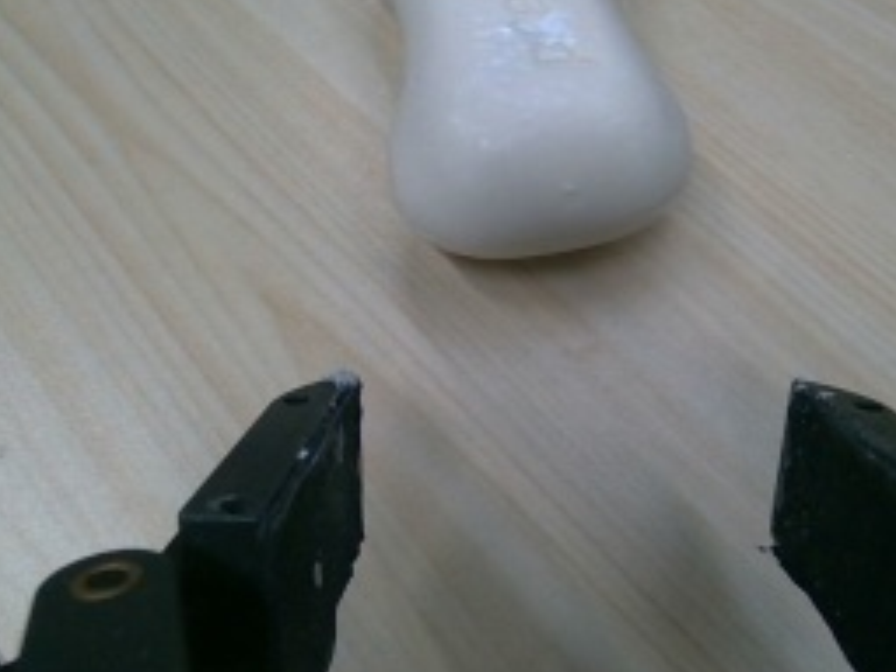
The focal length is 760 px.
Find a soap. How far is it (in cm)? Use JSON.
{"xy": [526, 103], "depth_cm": 11.9}
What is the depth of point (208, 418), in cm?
13.0
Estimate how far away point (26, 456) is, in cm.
12.8
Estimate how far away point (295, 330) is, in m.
0.14
